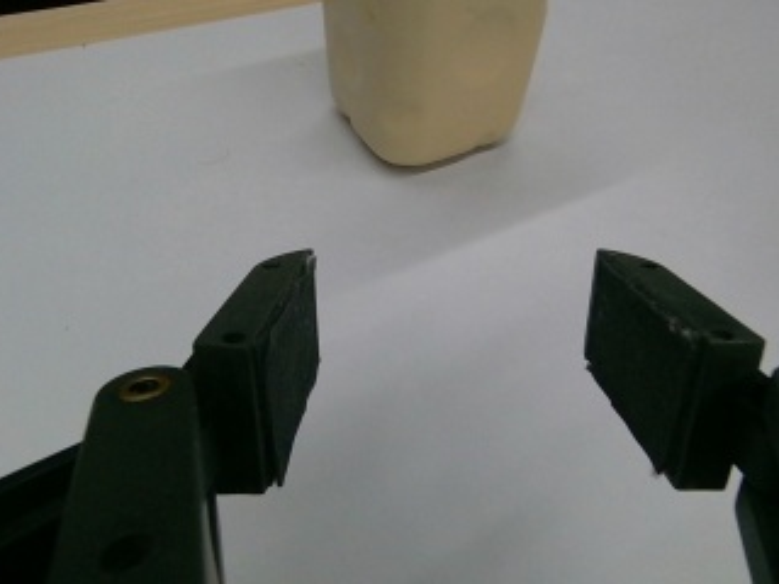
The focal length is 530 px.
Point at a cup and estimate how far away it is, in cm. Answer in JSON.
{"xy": [436, 76], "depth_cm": 21.8}
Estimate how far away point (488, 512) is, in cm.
16.5
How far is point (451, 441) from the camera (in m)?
0.179
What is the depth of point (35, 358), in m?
0.184
